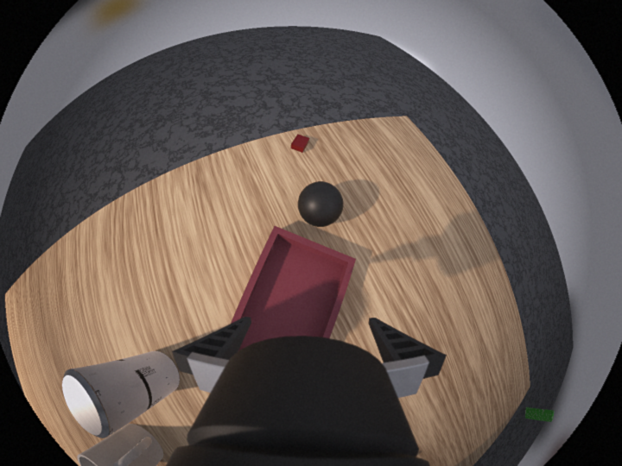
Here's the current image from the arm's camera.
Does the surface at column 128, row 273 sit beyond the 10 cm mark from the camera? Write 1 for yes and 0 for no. 1
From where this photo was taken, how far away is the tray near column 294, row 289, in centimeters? That's 21.6 cm.
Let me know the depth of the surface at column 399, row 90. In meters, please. Estimated at 1.976 m.
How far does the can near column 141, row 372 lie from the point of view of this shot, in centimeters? That's 10.3 cm.
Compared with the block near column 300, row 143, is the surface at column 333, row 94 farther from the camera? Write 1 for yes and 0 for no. 1
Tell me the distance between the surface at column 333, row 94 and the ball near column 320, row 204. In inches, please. Somewhere around 76.3 in.
